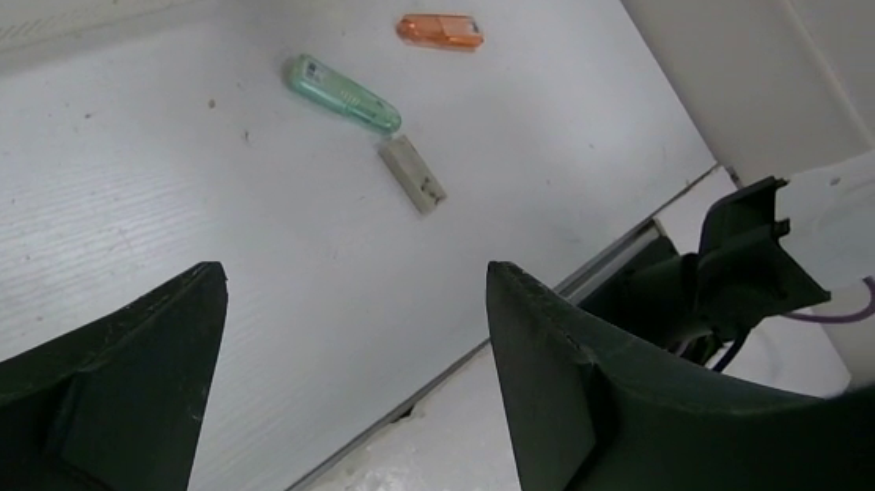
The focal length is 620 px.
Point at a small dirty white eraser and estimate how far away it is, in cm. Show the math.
Location: (400, 158)
Opposite edges: (389, 140), (435, 207)
Size in pixels = sqrt((435 - 389)**2 + (207 - 140)**2) = 81 px
True size ~ 5.5 cm
Depth = focal length * true size / size in pixels = 620 * 5.5 / 81 = 42.1 cm
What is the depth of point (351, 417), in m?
0.34
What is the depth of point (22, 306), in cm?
27.0
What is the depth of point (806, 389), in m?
0.62
